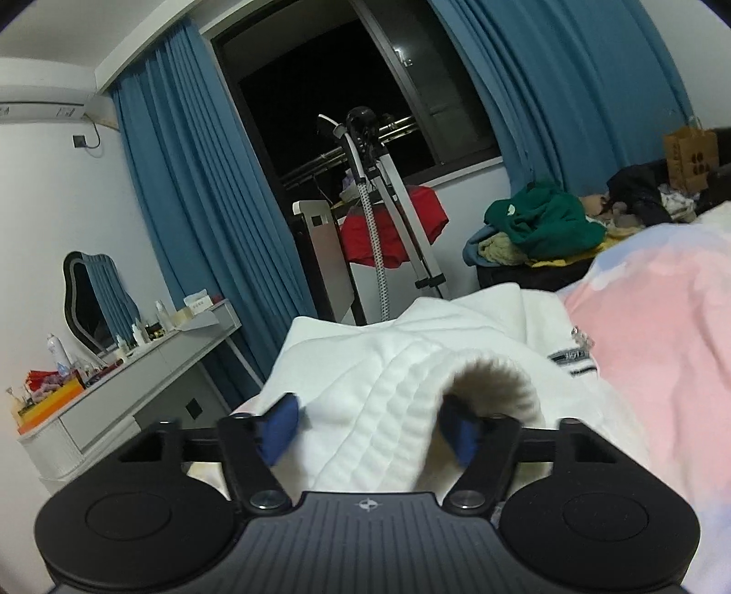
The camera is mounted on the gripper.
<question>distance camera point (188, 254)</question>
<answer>Approx. 1.70 metres</answer>
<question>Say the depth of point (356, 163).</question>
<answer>Approx. 1.03 metres</answer>
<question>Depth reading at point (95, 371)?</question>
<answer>Approx. 0.96 metres</answer>
